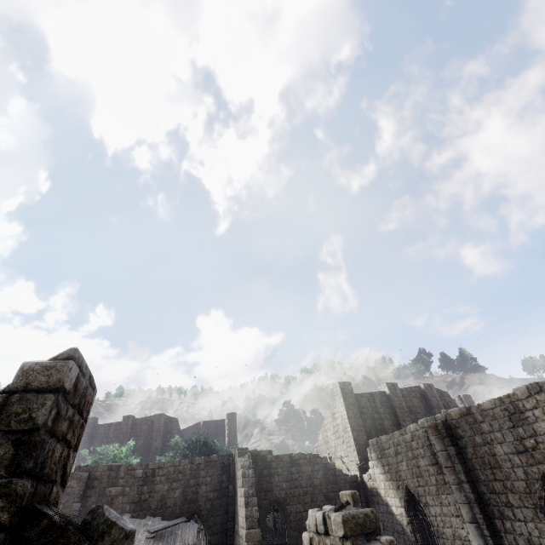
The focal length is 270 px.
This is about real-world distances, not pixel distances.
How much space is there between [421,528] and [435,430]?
687cm

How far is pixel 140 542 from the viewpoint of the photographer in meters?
12.6

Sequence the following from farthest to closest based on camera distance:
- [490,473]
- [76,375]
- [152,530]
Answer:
[152,530], [490,473], [76,375]

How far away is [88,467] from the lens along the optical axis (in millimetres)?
17250

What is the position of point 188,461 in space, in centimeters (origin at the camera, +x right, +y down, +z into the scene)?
(-579, 1307, 1880)

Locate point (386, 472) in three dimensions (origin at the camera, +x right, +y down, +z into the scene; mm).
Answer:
(7496, 13168, 17969)

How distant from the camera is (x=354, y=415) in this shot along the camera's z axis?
76.3ft

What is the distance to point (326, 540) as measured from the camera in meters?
6.00

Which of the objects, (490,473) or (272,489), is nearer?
(490,473)

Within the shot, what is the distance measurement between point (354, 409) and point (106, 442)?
111ft

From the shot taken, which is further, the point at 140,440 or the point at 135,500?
the point at 140,440

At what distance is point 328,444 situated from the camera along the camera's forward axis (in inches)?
1028

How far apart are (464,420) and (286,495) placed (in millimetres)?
13053

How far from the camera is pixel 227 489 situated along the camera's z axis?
18328 mm

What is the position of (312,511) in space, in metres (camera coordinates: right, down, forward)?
(0.96, 5.78, 6.60)

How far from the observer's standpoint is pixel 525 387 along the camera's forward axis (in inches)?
425

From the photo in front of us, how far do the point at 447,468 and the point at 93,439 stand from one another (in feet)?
138

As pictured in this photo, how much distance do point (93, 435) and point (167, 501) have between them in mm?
27210

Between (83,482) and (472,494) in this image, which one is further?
(83,482)

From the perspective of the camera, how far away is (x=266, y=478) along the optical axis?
19.2 metres

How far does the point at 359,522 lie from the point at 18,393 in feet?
20.5

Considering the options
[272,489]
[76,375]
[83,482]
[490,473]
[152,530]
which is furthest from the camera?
[272,489]

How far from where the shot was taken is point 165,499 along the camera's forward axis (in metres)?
17.3
